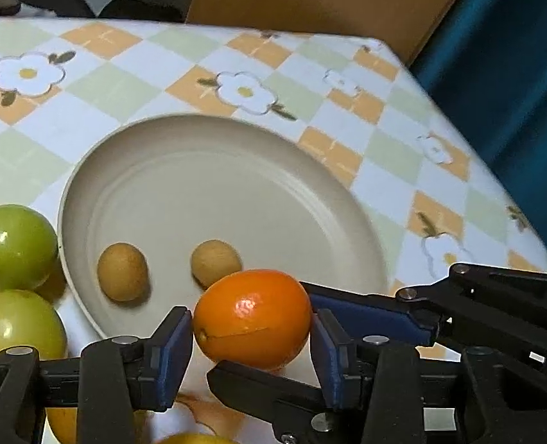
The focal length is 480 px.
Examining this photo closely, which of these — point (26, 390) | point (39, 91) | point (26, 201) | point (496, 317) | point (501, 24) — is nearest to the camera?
point (26, 390)

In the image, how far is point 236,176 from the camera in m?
0.323

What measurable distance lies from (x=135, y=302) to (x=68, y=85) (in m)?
0.186

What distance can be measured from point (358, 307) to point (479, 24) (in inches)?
21.29

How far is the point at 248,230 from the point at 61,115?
0.154 m

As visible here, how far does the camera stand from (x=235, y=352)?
154 mm

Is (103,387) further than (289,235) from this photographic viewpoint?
No

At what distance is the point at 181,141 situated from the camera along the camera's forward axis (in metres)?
0.311

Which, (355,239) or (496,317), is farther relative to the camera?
(355,239)

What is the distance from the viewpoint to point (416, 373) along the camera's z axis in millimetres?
91

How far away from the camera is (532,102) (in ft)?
1.820

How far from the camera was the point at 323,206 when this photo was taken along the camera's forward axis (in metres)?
0.331

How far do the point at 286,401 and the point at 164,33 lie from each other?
37.9 centimetres

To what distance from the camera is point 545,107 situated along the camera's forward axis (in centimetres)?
53.8

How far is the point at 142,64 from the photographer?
37.6 centimetres

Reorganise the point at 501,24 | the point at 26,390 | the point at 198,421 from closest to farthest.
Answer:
the point at 26,390 < the point at 198,421 < the point at 501,24

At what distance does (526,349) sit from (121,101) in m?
0.309

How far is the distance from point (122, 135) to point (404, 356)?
23.2 centimetres

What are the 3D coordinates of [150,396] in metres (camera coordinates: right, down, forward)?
(-0.027, 0.040, 0.101)

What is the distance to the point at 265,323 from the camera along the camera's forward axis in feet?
0.505

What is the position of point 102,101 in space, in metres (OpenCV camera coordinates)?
(-0.125, -0.088, 0.331)

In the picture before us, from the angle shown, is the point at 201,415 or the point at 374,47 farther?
the point at 374,47

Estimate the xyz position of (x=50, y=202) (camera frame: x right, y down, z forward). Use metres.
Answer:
(-0.132, -0.011, 0.263)
